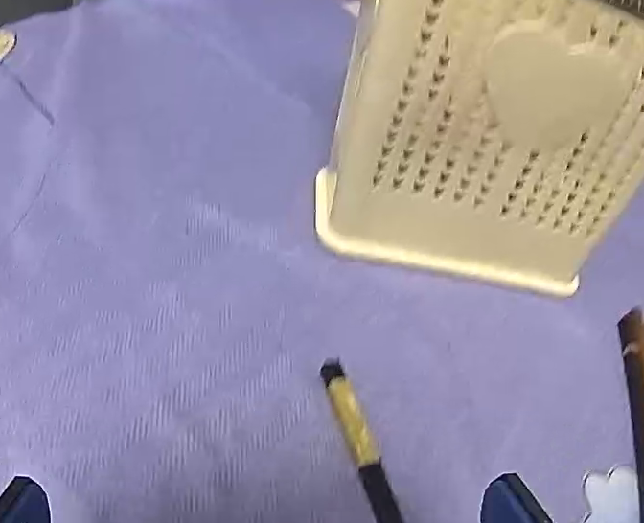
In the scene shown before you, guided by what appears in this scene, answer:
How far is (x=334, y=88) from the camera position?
36.5 centimetres

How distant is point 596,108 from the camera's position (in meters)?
0.201

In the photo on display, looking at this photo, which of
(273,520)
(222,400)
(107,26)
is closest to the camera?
(273,520)

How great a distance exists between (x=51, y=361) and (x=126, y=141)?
136 millimetres

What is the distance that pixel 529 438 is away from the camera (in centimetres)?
20.4

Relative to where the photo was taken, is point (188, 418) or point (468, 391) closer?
point (188, 418)

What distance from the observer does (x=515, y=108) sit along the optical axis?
0.671 ft

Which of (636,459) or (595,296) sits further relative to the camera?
(595,296)

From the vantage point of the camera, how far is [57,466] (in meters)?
0.155

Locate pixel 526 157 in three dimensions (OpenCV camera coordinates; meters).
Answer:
(0.081, -0.042, 0.221)

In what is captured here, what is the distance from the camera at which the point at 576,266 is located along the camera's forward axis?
10.34 inches

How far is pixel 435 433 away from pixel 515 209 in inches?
3.98

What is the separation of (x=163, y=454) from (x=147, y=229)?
0.103 m

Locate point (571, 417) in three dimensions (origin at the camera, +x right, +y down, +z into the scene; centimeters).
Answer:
(10.1, 6.0, 21.6)

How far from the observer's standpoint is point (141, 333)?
19.8 cm

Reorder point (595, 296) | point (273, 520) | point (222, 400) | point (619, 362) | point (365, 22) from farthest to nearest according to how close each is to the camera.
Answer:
point (595, 296), point (619, 362), point (365, 22), point (222, 400), point (273, 520)

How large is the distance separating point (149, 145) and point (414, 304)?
5.89 inches

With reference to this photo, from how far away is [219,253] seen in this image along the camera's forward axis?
236mm

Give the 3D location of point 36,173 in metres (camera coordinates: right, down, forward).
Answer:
(-0.130, -0.043, 0.248)

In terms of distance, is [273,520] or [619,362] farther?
[619,362]

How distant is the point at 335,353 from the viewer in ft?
0.697

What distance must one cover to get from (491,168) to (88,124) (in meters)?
0.198

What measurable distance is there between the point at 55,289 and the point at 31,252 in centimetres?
2.4
